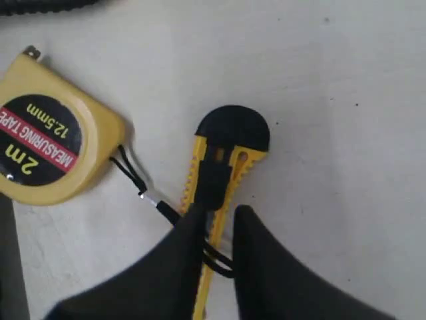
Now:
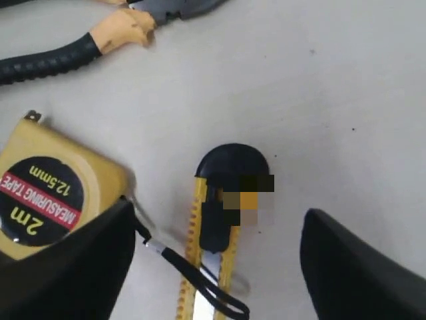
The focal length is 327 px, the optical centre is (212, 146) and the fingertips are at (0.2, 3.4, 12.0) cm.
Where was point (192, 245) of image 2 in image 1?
[186, 202]
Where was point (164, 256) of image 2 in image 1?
[158, 209]
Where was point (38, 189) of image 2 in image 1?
[35, 128]
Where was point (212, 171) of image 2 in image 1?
[212, 131]
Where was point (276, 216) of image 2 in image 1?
[271, 183]
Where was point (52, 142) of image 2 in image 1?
[51, 81]
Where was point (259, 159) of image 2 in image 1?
[261, 124]
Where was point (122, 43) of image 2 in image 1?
out of view
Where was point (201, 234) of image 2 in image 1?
[196, 191]
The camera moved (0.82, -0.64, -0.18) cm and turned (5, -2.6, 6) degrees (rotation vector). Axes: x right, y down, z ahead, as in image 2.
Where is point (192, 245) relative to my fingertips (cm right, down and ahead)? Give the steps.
Match in image 1: (186, 202)
Lens distortion: small
Corrected for the turn = (186, 202) rotated by (-5, 2.6, -6) degrees = (208, 233)
Shift in x = 208 − 192 = 16 px
Pixels from centre = 208 − 212 = -4 px
Depth = (focal length × move right − pixels from centre × move ahead) / shift = (327 × 0.82 − (-4) × (-0.18)) / 16 = (268.14 − 0.72) / 16 = 267.42 / 16 = 16.7 cm
Right of the camera = (x − centre x) × depth / focal length = (192 − 212) × 16.7 / 327 = -1.0 cm
Down from the camera = (y − centre y) × depth / focal length = (245 − 146) × 16.7 / 327 = 5.1 cm
From the fingertips = (right, down, depth) − fingertips = (-1.0, 5.1, 16.7) − (0.2, 3.4, 12.0) = (-1.2, 1.7, 4.7) cm
Between the fingers? no
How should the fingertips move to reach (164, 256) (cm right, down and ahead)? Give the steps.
Match in image 1: (158, 209)
Lens distortion: small
Corrected for the turn = (158, 209) rotated by (-5, 2.6, -6) degrees = (181, 243)
Shift in x = 181 − 164 = 17 px
Pixels from centre = 181 − 212 = -31 px
Depth = (focal length × move right − pixels from centre × move ahead) / shift = (327 × 0.82 − (-31) × (-0.18)) / 17 = (268.14 − 5.58) / 17 = 262.56 / 17 = 15.4 cm
Right of the camera = (x − centre x) × depth / focal length = (164 − 212) × 15.4 / 327 = -2.3 cm
Down from the camera = (y − centre y) × depth / focal length = (256 − 146) × 15.4 / 327 = 5.2 cm
From the fingertips = (right, down, depth) − fingertips = (-2.3, 5.2, 15.4) − (0.2, 3.4, 12.0) = (-2.5, 1.8, 3.4) cm
Between the fingers? no
